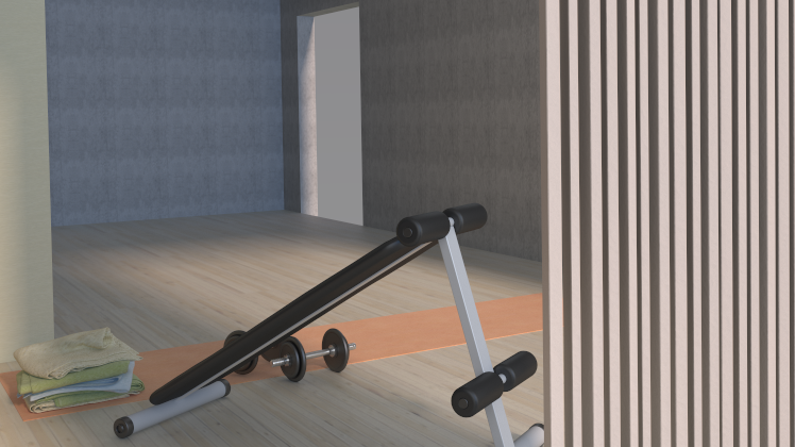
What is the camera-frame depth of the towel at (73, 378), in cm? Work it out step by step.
Edges: (17, 383), (127, 367)
Physical size across the view ≈ 40.9 cm
Size in pixels = sqrt((127 - 17)^2 + (383 - 367)^2) = 111 px
Focal length ≈ 940 px
Distance from the camera = focal length * physical size / size in pixels = 940 * 40.9 / 111 = 346.4 cm
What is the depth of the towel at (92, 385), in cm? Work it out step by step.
Edges: (27, 402), (133, 370)
Physical size across the view ≈ 41.2 cm
Size in pixels = sqrt((133 - 27)^2 + (402 - 370)^2) = 111 px
Distance from the camera = focal length * physical size / size in pixels = 940 * 41.2 / 111 = 348.9 cm
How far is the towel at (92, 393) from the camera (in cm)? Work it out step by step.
Edges: (29, 409), (143, 383)
Physical size across the view ≈ 43.5 cm
Size in pixels = sqrt((143 - 29)^2 + (409 - 383)^2) = 117 px
Distance from the camera = focal length * physical size / size in pixels = 940 * 43.5 / 117 = 349.5 cm
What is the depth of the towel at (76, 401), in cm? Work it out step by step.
Edges: (31, 412), (138, 392)
Physical size across the view ≈ 40.6 cm
Size in pixels = sqrt((138 - 31)^2 + (412 - 392)^2) = 109 px
Distance from the camera = focal length * physical size / size in pixels = 940 * 40.6 / 109 = 350.1 cm
